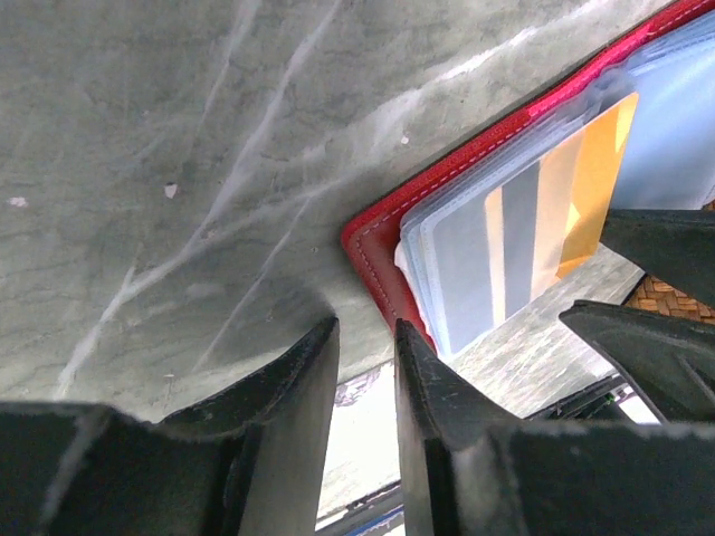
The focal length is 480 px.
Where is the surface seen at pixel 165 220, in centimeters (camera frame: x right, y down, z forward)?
(-3.6, -0.9, 9.4)

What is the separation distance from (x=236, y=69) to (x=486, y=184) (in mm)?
68

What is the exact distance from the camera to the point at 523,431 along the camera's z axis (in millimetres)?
33

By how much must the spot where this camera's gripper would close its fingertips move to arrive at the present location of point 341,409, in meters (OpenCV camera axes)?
(-0.008, 0.040, 0.049)

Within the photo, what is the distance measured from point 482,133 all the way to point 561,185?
0.108 ft

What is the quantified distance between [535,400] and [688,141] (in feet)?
0.974

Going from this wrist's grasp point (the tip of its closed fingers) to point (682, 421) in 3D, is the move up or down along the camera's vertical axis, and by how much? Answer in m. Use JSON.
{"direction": "down", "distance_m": 0.037}

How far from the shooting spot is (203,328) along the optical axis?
4.77 inches

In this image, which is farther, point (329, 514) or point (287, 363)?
point (329, 514)

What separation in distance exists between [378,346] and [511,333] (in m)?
0.100

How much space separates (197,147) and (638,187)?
0.153 metres

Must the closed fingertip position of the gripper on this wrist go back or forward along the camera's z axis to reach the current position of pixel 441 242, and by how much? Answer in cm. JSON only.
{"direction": "back", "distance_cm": 2.0}

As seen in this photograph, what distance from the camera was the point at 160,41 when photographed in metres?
0.072

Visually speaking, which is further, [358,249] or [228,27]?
[358,249]

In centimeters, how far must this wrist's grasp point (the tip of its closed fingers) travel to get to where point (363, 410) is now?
7.8

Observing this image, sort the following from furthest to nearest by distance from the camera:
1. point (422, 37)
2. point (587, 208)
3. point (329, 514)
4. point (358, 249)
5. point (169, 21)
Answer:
point (329, 514) > point (587, 208) > point (358, 249) > point (422, 37) > point (169, 21)

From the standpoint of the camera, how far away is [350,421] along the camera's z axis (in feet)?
0.698

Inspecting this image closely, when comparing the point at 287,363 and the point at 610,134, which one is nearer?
the point at 287,363

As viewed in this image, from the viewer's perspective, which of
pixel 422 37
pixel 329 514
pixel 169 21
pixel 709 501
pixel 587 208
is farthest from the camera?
pixel 329 514

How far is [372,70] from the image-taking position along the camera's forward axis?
9.4 cm

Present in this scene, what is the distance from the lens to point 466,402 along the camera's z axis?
0.270 feet

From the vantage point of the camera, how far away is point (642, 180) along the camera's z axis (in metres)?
0.166

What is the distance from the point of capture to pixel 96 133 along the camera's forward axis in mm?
77

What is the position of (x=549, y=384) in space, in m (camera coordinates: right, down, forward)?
(0.160, 0.097, 0.393)

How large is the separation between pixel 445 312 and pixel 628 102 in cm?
8.1

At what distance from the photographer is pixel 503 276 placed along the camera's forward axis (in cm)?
15.8

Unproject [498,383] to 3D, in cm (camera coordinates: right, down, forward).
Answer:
(9.1, 7.4, 30.3)
